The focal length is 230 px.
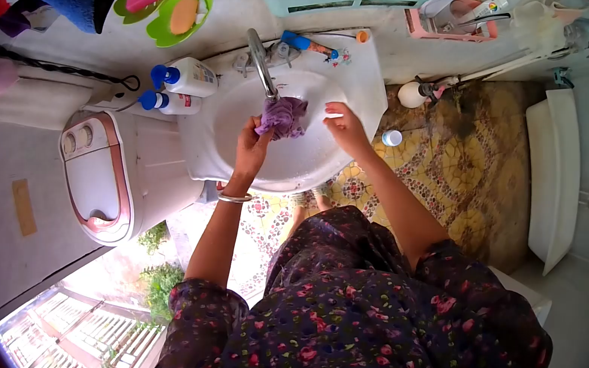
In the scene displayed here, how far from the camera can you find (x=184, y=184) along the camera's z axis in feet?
2.27

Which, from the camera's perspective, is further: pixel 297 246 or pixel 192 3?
pixel 297 246

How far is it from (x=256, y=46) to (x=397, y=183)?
34.4 cm

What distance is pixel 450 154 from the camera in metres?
1.36

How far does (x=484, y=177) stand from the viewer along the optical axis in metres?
1.37

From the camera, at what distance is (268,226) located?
4.794ft

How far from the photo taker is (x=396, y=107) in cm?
132.9

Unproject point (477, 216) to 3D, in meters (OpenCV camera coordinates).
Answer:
(1.443, 0.292, 1.411)

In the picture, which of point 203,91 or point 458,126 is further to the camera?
point 458,126

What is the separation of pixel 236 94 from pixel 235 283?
1.40 meters

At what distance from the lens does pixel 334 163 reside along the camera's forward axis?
622 mm

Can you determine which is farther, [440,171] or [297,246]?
[440,171]

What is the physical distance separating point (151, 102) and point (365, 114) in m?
0.53

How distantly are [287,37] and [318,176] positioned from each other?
38.3 cm

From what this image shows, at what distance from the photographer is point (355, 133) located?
0.43 meters

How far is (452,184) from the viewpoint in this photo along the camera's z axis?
1391 millimetres

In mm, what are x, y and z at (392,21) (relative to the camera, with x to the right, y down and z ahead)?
(265, -445, 479)

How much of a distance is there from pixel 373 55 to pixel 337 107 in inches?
8.98

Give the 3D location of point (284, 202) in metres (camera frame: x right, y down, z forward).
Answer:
(-0.063, 0.113, 1.441)

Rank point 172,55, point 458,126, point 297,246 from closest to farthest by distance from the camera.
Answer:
point 172,55 < point 297,246 < point 458,126

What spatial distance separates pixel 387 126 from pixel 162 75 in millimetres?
1292

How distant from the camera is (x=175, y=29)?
26.1cm

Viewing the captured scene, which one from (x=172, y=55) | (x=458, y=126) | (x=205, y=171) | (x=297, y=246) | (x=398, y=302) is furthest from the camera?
(x=458, y=126)
